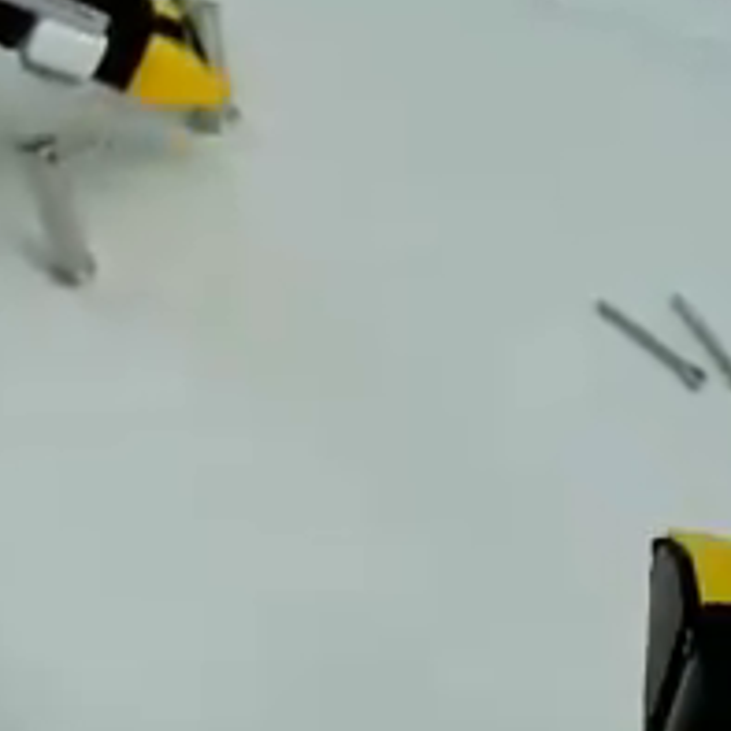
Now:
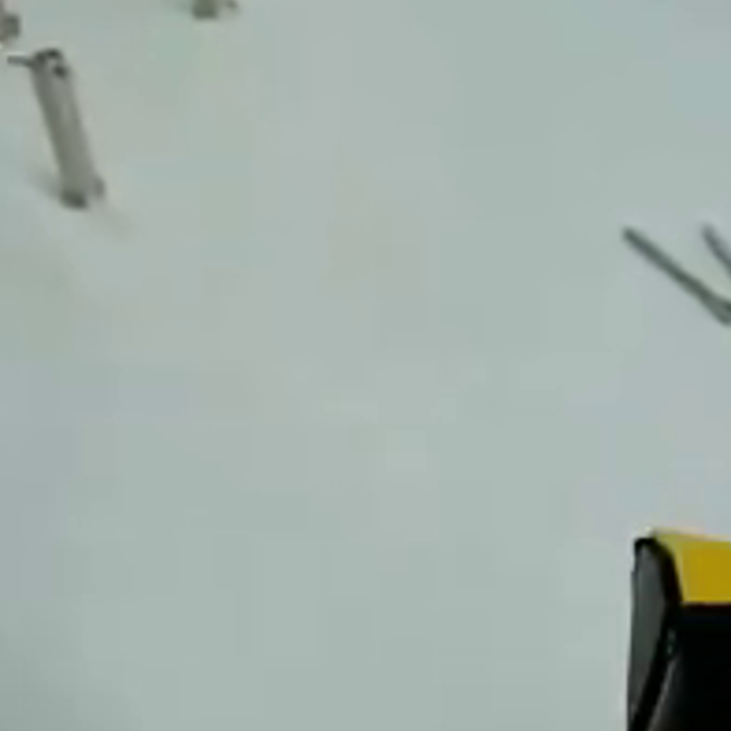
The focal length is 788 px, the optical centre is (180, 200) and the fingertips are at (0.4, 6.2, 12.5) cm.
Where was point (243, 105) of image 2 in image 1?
[229, 182]
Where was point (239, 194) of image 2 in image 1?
[227, 273]
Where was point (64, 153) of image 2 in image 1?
[55, 232]
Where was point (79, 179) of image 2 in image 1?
[70, 258]
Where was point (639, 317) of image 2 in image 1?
[610, 385]
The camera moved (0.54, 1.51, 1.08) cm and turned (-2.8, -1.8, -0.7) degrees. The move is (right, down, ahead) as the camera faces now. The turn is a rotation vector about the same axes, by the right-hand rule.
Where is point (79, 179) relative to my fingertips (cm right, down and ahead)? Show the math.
In image 1: (70, 258)
Lens distortion: small
With the camera's turn undone = (70, 258) rotated by (2.8, 1.8, 0.7) degrees = (95, 218)
Parallax in y = 218 - 179 = 39 px
Pixels from centre = 218 - 200 = 18 px
Depth = (focal length * move down - pixels from centre * move ahead) / parallax = (788 * 1.51 - 18 * 1.08) / 39 = (1189.88 - 19.44) / 39 = 1170.44 / 39 = 30.0 cm
Right of the camera = (x - centre x) * depth / focal length = (79 - 180) * 30.0 / 788 = -3.8 cm
Down from the camera = (y - centre y) * depth / focal length = (179 - 200) * 30.0 / 788 = -0.8 cm
From the fingertips = (right, down, depth) - fingertips = (-3.8, -0.8, 30.0) - (0.4, 6.2, 12.5) = (-4.2, -7.0, 17.5) cm
Would closing now pinch that exact spot? no
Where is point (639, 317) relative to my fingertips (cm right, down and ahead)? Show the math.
In image 1: (610, 385)
Lens distortion: too large to triangulate
Depth: about 21.3 cm
Right of the camera: about 14.2 cm
Down from the camera: about 3.6 cm
From the fingertips = (right, down, depth) - fingertips = (14.2, 3.6, 21.3) - (0.4, 6.2, 12.5) = (13.8, -2.6, 8.8) cm
Would closing now pinch that exact spot? no
